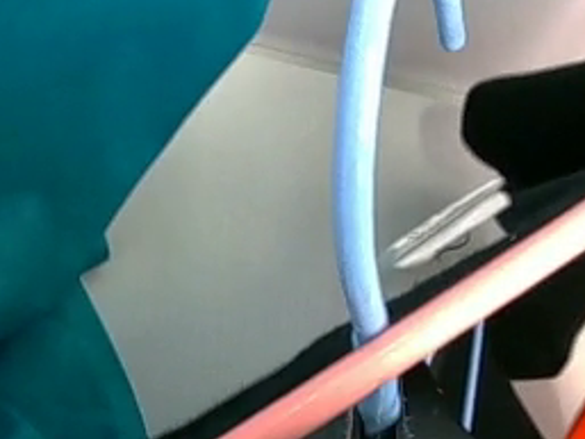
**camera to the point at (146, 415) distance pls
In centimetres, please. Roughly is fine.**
Its depth is about 48 centimeters.

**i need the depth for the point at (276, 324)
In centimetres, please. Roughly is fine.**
Its depth is about 52 centimeters.

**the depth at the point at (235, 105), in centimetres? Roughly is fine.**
Approximately 57 centimeters.

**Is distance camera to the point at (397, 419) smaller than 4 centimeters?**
Nope.

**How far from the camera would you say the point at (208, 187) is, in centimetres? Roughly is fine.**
The depth is 54 centimeters.

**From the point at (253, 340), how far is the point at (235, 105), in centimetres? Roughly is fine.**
Roughly 15 centimeters.

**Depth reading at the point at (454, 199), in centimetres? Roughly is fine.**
The depth is 58 centimeters.

